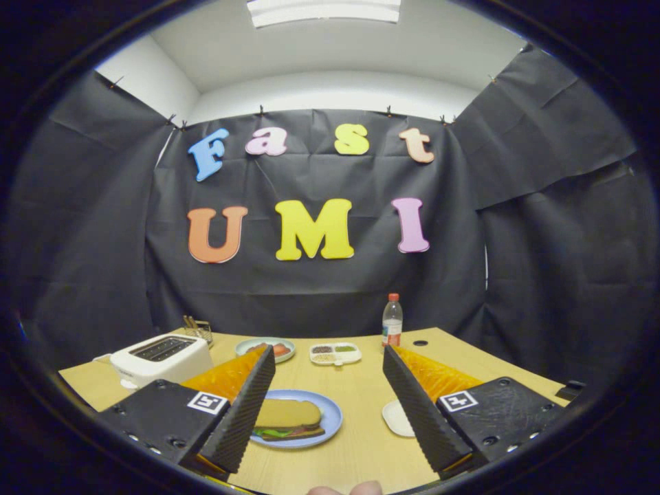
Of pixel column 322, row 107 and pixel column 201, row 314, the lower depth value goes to pixel column 201, row 314.
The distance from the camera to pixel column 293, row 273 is 980 millimeters.
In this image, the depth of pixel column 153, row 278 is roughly 877 millimeters.
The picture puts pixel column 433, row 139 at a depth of 1053 millimeters.
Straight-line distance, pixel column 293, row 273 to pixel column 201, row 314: 520 millimeters.
